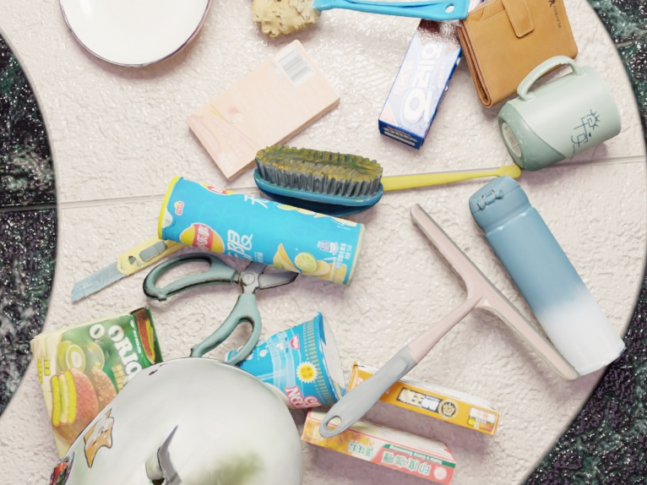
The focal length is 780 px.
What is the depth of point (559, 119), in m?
0.785
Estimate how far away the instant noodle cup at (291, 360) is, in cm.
81.5
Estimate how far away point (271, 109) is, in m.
0.861
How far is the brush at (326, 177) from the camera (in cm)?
84.3
